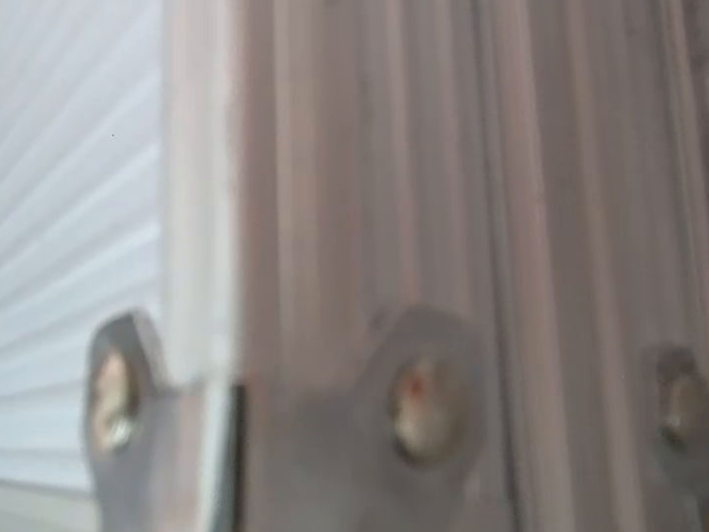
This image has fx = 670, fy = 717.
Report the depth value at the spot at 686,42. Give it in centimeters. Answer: ~8.7 centimeters
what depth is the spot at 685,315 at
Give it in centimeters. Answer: ~7.5 centimeters
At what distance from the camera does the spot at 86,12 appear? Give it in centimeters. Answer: ~5.9 centimeters
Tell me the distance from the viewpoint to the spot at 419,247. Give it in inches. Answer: ~2.0 inches
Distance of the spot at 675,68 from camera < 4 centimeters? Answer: Nope
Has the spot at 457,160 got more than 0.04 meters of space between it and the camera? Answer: Yep
